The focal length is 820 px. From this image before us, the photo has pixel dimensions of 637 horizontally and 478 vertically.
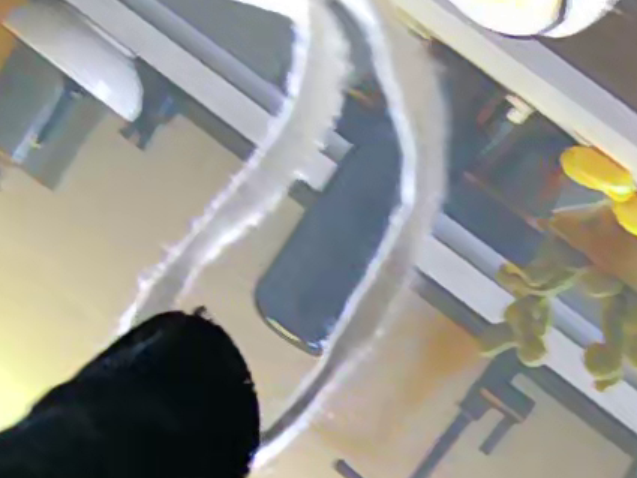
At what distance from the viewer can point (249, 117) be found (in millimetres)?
649

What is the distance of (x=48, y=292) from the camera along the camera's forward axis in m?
0.703

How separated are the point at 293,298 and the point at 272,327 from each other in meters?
0.027

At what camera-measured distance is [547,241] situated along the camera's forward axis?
0.554 meters

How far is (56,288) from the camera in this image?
701 mm

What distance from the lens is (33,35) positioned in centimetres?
71.1

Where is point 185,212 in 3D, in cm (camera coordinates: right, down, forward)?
(-9.8, -1.8, 66.4)

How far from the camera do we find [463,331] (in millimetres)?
577

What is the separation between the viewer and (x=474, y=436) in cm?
57.0

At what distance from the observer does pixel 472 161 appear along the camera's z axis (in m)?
0.577

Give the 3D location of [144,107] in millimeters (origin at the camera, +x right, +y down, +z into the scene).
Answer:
(-128, -98, 680)

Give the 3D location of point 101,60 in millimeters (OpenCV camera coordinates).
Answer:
(-161, -134, 693)

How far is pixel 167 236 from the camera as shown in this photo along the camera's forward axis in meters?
0.669
